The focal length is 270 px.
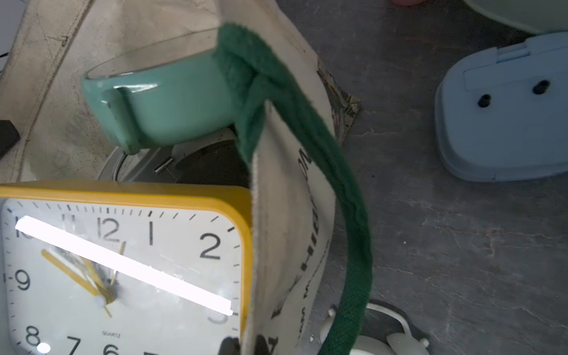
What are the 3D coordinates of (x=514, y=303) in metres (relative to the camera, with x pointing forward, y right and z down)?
(0.222, 0.168, 0.088)

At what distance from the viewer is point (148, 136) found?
142 mm

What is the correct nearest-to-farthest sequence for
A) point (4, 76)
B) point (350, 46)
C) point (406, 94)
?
point (4, 76), point (406, 94), point (350, 46)

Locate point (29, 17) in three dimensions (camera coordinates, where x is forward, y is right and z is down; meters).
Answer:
(0.172, -0.182, -0.108)

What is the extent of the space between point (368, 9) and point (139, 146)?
292 mm

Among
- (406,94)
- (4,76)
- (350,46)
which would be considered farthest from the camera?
(350,46)

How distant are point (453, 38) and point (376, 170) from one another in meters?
0.13

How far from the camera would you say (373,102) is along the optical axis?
298 millimetres

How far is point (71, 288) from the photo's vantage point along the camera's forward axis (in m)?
0.11

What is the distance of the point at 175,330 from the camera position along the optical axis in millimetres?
104

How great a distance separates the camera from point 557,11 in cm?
22.6

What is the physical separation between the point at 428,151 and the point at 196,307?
9.60 inches

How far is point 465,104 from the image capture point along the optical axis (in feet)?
0.76

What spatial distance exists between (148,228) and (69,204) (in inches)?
1.57

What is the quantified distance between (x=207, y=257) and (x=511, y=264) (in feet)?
0.79

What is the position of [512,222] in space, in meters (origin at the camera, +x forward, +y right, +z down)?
(0.236, 0.173, 0.034)

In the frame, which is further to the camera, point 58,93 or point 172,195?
point 58,93

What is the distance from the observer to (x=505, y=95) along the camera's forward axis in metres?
0.22

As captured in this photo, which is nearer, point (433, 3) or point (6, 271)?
point (6, 271)

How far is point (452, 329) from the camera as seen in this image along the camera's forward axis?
0.23 metres

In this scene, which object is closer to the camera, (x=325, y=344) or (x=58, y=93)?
(x=325, y=344)

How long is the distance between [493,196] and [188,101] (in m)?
0.25

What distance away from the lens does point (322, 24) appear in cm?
34.3
